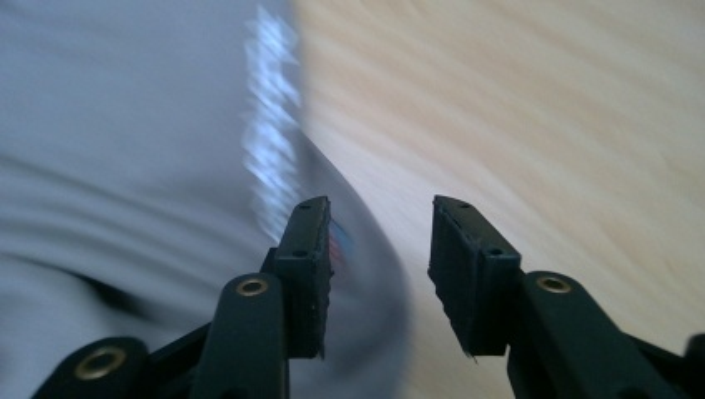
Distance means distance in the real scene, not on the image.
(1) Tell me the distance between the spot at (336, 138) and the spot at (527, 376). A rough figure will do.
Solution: About 5 inches.
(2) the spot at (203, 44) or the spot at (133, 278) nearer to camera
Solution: The spot at (133, 278).
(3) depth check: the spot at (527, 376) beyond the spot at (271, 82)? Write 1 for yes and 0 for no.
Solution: 0
